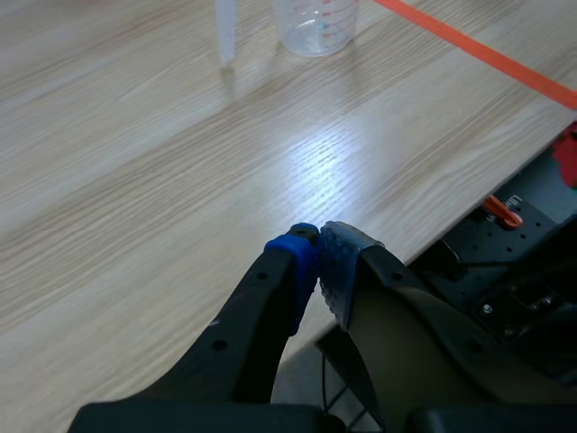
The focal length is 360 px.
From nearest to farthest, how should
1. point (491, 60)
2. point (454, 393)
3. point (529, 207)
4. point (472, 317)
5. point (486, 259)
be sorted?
point (454, 393) → point (491, 60) → point (472, 317) → point (486, 259) → point (529, 207)

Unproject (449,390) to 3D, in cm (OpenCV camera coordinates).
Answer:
(2.8, 3.0, 6.3)

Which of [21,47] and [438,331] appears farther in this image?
[21,47]

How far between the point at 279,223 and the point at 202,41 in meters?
0.237

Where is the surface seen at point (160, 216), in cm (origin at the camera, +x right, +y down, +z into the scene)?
(-9.7, -0.6, 26.1)

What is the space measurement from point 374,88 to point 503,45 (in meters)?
0.133

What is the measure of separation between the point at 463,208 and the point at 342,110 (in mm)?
127

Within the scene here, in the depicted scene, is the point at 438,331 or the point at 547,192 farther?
the point at 547,192

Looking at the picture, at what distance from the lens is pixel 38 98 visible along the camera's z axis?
13.39 inches

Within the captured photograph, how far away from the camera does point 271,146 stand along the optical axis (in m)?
0.286

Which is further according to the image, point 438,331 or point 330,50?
point 330,50

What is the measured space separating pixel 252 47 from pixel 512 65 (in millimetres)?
241

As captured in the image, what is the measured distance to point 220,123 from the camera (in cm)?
30.4

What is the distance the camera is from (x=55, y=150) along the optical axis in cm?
30.3

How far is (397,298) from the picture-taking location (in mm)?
82

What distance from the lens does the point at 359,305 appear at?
10.1 centimetres

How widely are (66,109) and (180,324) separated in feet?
0.809

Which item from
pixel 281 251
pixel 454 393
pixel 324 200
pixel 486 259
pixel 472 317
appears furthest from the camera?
pixel 486 259

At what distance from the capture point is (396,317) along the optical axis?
0.082 m

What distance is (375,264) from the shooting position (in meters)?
0.095

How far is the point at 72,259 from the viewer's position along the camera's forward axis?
9.78 inches

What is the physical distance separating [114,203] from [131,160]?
4.2 centimetres

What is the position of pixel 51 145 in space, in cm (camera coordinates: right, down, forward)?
(-21.0, -6.8, 30.7)
